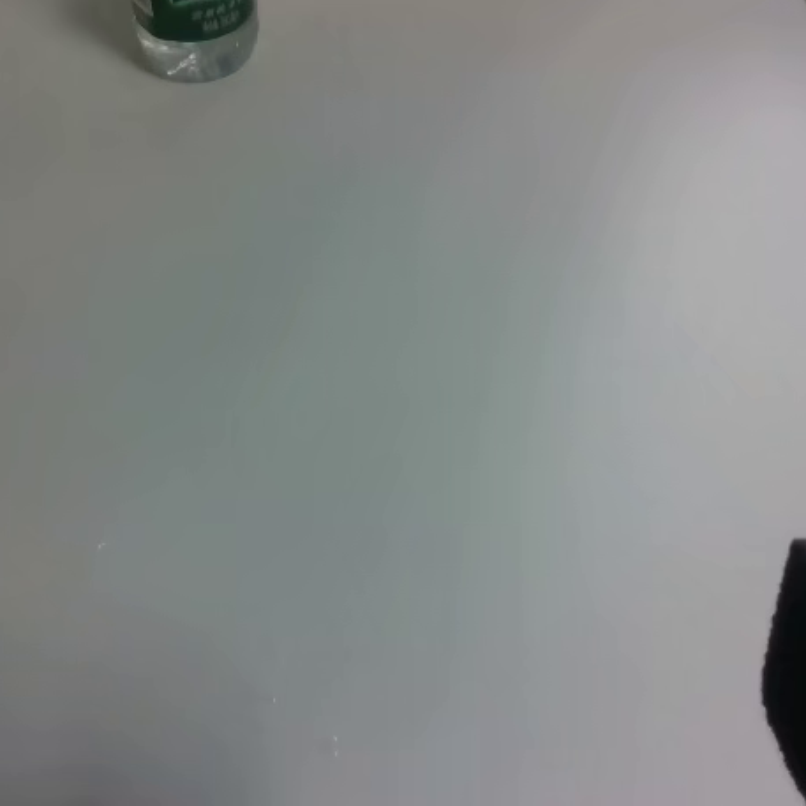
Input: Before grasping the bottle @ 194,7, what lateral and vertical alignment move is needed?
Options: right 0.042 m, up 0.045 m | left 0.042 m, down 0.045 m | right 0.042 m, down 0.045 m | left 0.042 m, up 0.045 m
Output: left 0.042 m, up 0.045 m
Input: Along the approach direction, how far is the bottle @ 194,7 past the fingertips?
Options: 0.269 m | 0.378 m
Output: 0.378 m
